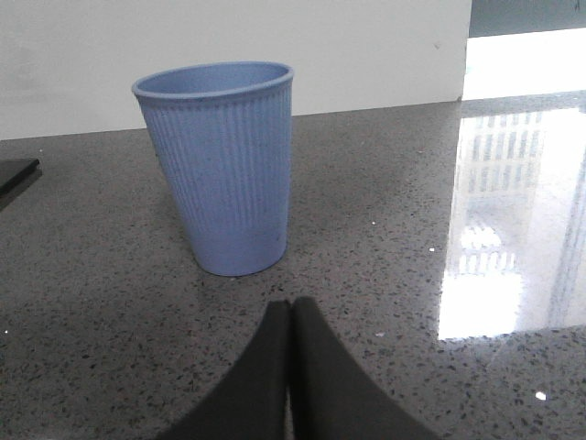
In the photo, the blue cup is found to the left of the gripper.
Viewed through the wrist-mounted camera, the blue cup is displaced vertically from the gripper's boresight by 0.015 meters up.
Counting only the direction the gripper points, the blue cup is ahead of the jaw tips by 0.114 meters.
